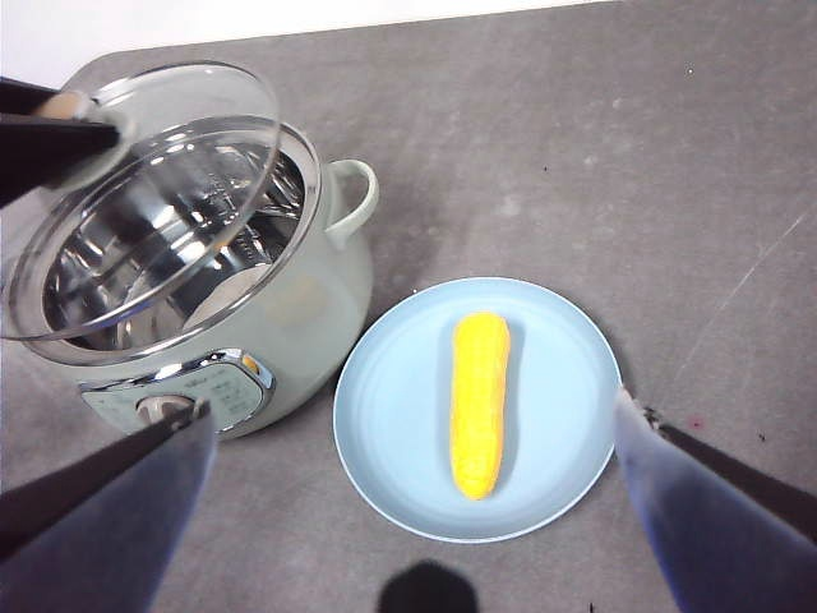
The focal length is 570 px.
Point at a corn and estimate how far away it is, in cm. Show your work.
Position in the image: (481, 402)
Endpoints: (476, 500), (482, 312)
Apparent size = √((482 − 476)² + (500 − 312)²) = 188 px
Actual size ≈ 13.1 cm
Depth = focal length × actual size / apparent size = 570 × 13.1 / 188 = 39.7 cm
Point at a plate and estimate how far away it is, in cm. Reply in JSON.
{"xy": [549, 436], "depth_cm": 38.7}
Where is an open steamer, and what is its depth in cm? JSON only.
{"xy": [308, 308], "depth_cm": 39.1}
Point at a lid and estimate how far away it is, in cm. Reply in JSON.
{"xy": [142, 192], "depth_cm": 47.9}
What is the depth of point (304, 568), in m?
0.38
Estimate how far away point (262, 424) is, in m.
0.42
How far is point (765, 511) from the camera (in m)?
0.09
